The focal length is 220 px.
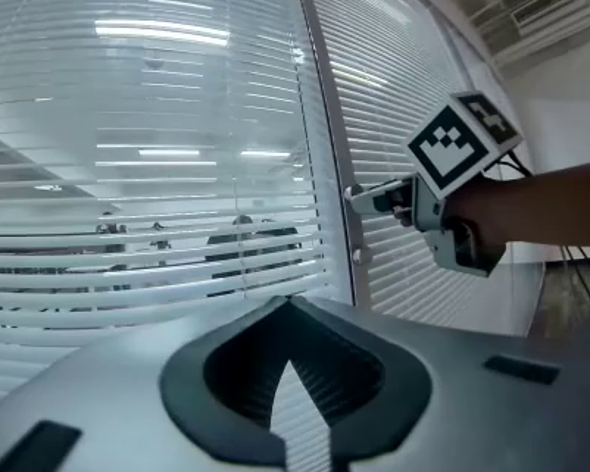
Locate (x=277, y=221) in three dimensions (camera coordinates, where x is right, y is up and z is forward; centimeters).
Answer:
(-2.3, 1.9, 29.4)

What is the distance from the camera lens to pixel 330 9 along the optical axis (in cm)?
35.4

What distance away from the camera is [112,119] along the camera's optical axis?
18.7 cm

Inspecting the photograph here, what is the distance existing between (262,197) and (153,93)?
196 mm

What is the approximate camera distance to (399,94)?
44.6cm

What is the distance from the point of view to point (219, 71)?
0.813 feet

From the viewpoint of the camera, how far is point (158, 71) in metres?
0.206

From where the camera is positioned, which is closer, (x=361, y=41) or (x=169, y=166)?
(x=169, y=166)

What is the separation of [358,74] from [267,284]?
442 mm

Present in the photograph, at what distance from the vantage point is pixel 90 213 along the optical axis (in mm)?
184

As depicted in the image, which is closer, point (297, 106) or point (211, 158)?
point (211, 158)

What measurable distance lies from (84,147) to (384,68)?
614 mm

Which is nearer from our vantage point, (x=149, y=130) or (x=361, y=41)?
(x=149, y=130)

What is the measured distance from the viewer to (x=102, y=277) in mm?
191

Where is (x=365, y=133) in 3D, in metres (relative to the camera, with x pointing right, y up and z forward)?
(0.135, 0.190, 0.377)

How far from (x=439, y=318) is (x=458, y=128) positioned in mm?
508

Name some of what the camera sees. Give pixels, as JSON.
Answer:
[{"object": "white wall", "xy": [580, 99]}]

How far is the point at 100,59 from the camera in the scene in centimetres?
16.5
